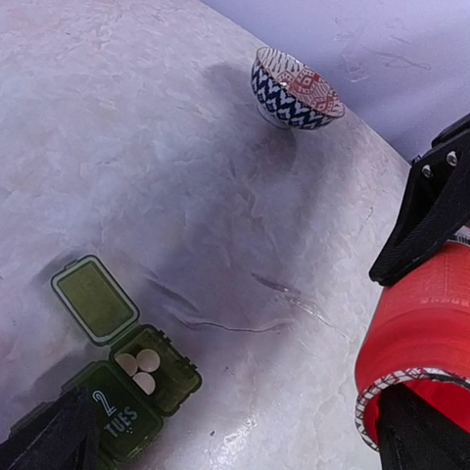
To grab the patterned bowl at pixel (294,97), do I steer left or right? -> right
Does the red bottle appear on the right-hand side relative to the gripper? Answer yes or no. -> yes
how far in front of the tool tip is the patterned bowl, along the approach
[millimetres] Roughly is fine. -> 268mm
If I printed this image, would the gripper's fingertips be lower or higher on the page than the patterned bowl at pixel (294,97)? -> lower
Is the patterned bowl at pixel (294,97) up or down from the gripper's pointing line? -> up
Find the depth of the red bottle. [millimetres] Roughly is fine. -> 79mm
